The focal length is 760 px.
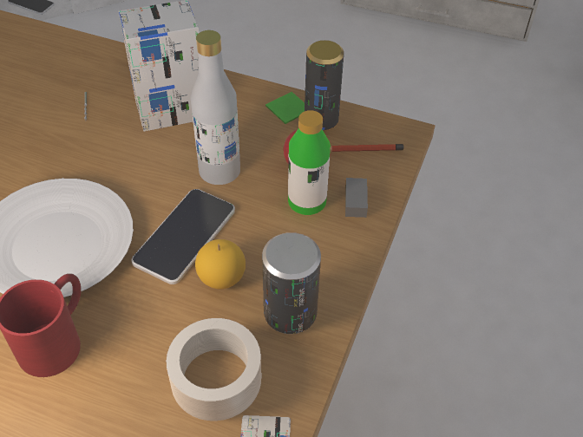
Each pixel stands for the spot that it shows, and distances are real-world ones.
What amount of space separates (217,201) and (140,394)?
0.972ft

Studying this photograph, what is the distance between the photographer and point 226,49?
2.460 meters

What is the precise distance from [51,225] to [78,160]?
12.5cm

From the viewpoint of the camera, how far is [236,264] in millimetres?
930

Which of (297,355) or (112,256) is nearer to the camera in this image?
(297,355)

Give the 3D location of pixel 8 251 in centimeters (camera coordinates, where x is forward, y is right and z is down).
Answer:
(99.0, -36.8, 4.3)

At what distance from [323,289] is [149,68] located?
1.299ft

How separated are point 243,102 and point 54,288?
46.8 centimetres

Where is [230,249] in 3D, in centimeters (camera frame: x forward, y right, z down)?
(93.4, -7.5, 3.8)

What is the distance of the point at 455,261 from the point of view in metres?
1.919

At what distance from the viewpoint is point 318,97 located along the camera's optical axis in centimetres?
109.9

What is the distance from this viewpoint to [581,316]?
181.8cm

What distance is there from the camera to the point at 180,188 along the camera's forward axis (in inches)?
42.27

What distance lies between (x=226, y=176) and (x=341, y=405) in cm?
78.0

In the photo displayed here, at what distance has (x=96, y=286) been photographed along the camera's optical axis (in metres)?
0.964

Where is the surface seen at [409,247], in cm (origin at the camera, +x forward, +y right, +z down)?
(194.6, 30.2, 7.5)

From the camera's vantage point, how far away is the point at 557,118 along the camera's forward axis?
227.0 centimetres

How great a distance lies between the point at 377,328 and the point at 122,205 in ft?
3.027

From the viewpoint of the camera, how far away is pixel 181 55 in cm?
106.4
